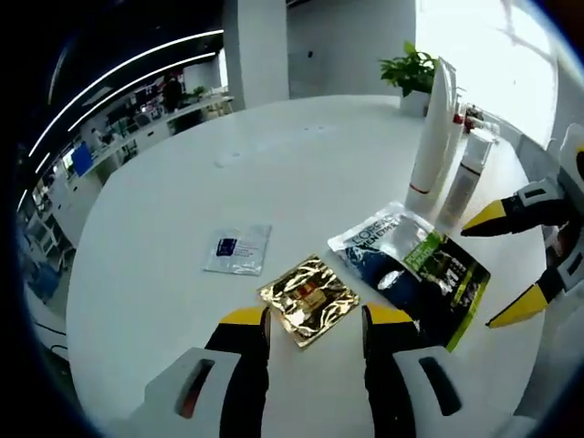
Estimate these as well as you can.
depth reading for pixel column 234, row 308: 0.14 metres
depth reading for pixel column 245, row 88: 1.89 metres
depth reading for pixel column 190, row 356: 0.05 metres
depth reading for pixel column 200, row 332: 0.13 metres
